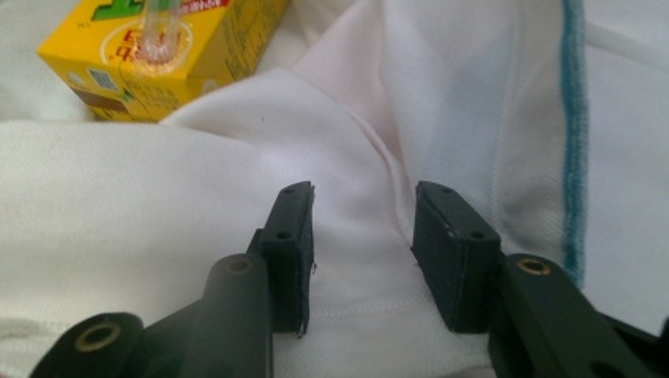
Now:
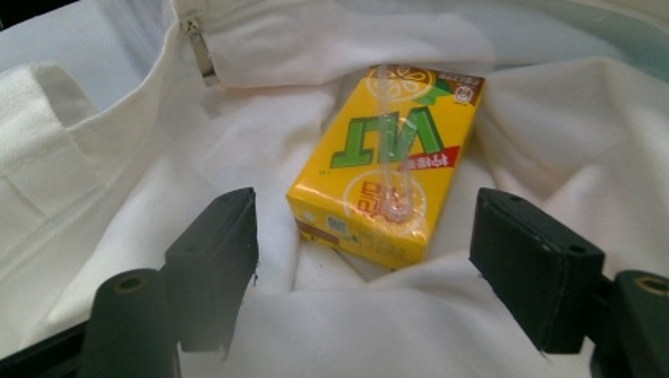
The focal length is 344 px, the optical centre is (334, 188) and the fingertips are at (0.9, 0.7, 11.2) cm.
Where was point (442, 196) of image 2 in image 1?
[210, 34]
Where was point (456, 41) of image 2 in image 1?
out of view
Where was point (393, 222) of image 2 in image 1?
[154, 63]
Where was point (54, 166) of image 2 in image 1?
out of view
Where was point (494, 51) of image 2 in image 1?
out of view
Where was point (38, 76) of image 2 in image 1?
out of view
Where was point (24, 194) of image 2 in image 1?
out of view
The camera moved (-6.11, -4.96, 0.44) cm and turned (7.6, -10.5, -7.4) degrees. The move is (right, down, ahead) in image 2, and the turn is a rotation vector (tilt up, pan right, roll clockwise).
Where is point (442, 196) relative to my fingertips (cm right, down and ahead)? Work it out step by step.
In image 1: (210, 34)
Lens distortion: small
Without the rotation = (210, 34) rotated by (-7.6, 10.5, 7.4) degrees = (298, 82)
Disparity in x = 298 - 442 = -144 px
Pixels from centre = 298 - 334 = -36 px
Depth = (focal length * move right - pixels from centre * move ahead) / disparity = (344 * (-6.11) - (-36) * 0.44) / (-144) = (-2101.84 - (-15.84)) / (-144) = -2086 / (-144) = 14.5 cm
Right of the camera = (x - centre x) * depth / focal length = (442 - 334) * 14.5 / 344 = 4.6 cm
Down from the camera = (y - centre y) * depth / focal length = (196 - 188) * 14.5 / 344 = 0.3 cm
From the fingertips = (right, down, depth) - fingertips = (4.6, 0.3, 14.5) - (0.9, 0.7, 11.2) = (3.7, -0.4, 3.3) cm
Between the fingers? no
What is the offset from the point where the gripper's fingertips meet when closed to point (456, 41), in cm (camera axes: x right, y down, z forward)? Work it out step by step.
In image 1: out of view, so can't triangulate
Depth by eye: about 17.7 cm
Right of the camera = (x - centre x) * depth / focal length = (456 - 334) * 17.7 / 344 = 6.3 cm
Down from the camera = (y - centre y) * depth / focal length = (41 - 188) * 17.7 / 344 = -7.6 cm
From the fingertips = (right, down, depth) - fingertips = (6.3, -7.6, 17.7) - (0.9, 0.7, 11.2) = (5.4, -8.3, 6.5) cm
Between the fingers? no
